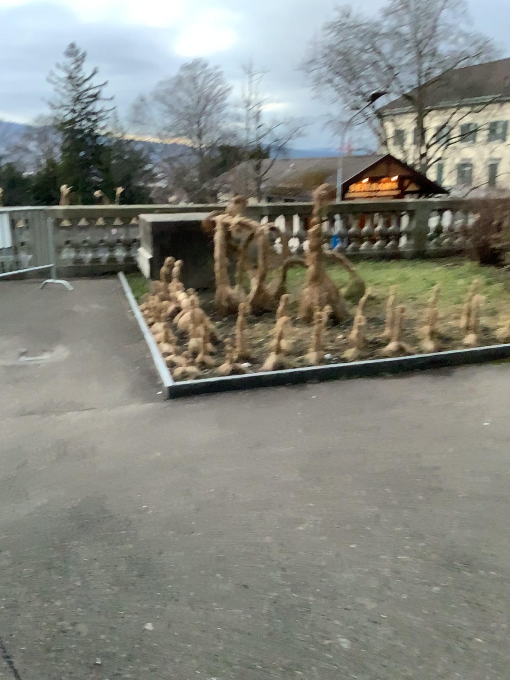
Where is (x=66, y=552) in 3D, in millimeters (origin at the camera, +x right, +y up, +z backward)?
(-746, -875, -2248)

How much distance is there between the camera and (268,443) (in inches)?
126

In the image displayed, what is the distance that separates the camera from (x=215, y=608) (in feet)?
6.45

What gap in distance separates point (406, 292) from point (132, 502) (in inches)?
128

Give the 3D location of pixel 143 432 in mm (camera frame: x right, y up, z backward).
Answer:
(-647, -589, -3312)

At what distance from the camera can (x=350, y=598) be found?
6.61 ft

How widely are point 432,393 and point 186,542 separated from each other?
2.20 m

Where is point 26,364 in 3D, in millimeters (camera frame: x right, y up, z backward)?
(-1802, -249, -4480)

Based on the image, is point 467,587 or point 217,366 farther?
point 217,366

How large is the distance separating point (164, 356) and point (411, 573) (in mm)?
2784

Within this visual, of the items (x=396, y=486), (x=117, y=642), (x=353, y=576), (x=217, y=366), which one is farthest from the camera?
(x=217, y=366)

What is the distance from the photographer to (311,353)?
14.9 feet

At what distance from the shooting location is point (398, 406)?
3662mm

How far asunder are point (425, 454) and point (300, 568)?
117cm

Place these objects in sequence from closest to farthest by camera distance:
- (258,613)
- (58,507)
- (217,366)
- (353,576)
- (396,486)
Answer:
1. (258,613)
2. (353,576)
3. (58,507)
4. (396,486)
5. (217,366)

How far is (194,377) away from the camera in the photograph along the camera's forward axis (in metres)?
4.07

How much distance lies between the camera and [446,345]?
476 cm

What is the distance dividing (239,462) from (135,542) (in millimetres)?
797

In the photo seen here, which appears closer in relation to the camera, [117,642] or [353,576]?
[117,642]

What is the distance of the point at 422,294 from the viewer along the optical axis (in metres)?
4.92

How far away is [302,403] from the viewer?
373 centimetres

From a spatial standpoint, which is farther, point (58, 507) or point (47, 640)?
point (58, 507)

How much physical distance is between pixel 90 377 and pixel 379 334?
2387mm
